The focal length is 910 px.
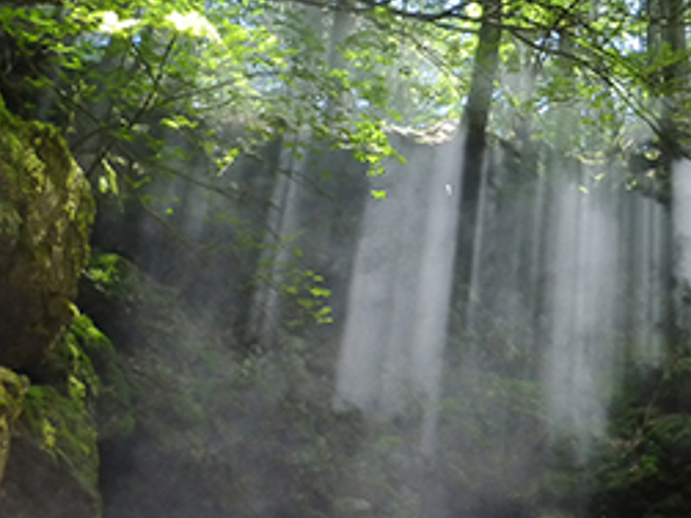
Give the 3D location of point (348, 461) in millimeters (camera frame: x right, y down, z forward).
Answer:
(96, 2665, 12139)

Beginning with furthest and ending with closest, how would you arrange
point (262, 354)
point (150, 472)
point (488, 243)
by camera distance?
point (488, 243), point (262, 354), point (150, 472)

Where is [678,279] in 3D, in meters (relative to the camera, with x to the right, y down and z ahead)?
(5.99, 0.37, 15.63)

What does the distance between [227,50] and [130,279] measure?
6612 mm

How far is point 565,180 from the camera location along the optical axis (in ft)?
56.6

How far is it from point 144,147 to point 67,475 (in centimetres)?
433

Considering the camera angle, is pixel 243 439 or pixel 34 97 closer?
pixel 34 97

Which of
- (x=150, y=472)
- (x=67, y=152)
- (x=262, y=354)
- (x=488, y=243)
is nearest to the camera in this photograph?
(x=67, y=152)

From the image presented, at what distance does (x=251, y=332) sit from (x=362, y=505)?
2.96 meters

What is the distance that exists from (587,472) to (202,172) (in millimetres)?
7555

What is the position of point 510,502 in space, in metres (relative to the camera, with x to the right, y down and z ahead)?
(2.28, 3.33, 12.20)

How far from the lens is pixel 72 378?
8534 millimetres

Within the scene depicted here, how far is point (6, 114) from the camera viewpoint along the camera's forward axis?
24.4 feet

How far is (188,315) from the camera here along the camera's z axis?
12709mm

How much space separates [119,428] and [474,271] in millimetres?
7171

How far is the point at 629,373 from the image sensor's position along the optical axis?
14.3 meters

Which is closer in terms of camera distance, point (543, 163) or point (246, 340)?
point (246, 340)

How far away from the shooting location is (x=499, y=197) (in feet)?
55.4

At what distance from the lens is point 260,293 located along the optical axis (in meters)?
13.5

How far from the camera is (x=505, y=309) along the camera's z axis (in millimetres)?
15498

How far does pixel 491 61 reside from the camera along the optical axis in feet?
43.3

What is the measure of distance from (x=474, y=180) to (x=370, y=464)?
621 centimetres

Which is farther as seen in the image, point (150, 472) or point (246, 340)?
point (246, 340)
